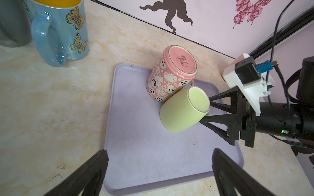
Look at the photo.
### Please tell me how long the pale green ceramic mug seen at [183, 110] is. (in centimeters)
11.8

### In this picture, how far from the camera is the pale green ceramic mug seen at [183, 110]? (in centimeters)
21.9

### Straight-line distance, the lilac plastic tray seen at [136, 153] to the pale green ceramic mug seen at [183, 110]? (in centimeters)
12.5

